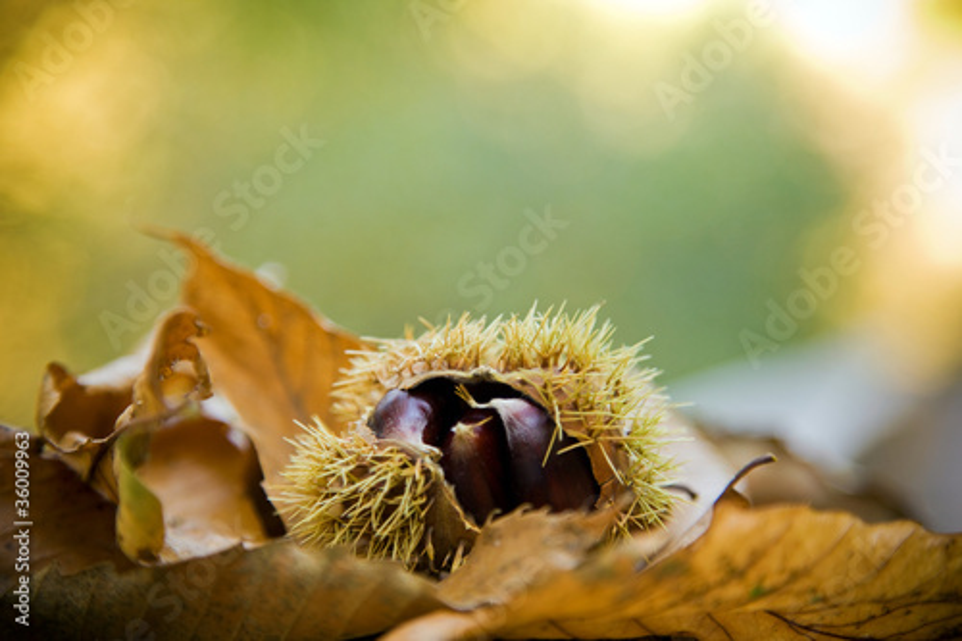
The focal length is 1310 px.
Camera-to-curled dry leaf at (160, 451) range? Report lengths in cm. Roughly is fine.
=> 30 cm
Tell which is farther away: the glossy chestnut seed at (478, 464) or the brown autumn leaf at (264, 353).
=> the brown autumn leaf
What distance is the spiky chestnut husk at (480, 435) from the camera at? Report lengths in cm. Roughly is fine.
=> 26 cm
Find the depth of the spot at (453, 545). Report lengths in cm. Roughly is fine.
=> 26 cm
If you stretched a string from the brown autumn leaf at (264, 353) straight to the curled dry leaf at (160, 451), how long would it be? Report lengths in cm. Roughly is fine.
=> 4 cm
